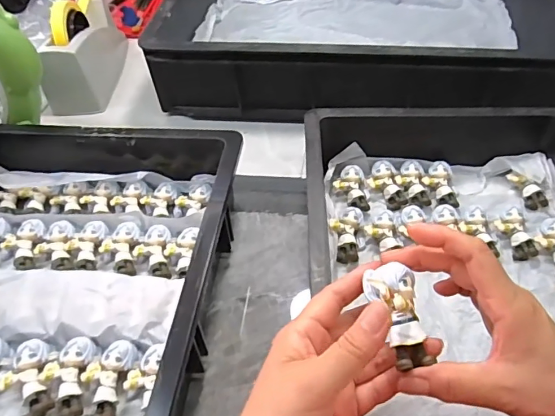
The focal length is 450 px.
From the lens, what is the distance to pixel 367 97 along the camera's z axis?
0.59 m

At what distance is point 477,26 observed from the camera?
2.491ft

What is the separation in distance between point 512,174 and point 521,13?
35.7 cm

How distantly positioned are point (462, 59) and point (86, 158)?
18.41 inches

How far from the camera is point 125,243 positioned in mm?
488

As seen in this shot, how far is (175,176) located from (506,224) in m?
0.38

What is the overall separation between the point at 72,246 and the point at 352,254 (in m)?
0.28

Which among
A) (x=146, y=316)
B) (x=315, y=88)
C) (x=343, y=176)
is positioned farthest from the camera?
(x=315, y=88)

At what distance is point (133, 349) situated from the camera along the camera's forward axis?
0.41m

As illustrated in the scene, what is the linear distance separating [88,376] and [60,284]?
96 millimetres

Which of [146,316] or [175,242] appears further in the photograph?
[175,242]

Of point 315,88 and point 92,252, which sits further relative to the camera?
point 315,88

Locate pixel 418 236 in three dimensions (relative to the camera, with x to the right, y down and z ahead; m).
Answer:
(0.088, 0.017, 0.276)

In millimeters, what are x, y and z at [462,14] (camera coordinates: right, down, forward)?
(347, -361, 787)

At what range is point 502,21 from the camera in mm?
753

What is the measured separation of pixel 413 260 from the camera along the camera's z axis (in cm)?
29.0

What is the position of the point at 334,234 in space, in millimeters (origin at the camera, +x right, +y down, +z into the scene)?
(61, 27, 474)

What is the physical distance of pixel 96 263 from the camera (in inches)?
19.12

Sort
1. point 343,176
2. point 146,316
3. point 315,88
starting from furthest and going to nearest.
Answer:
1. point 315,88
2. point 343,176
3. point 146,316

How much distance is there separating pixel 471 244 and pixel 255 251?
0.928 feet

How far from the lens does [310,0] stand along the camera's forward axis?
32.58 inches

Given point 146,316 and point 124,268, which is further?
point 124,268

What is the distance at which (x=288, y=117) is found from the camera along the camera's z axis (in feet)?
2.08
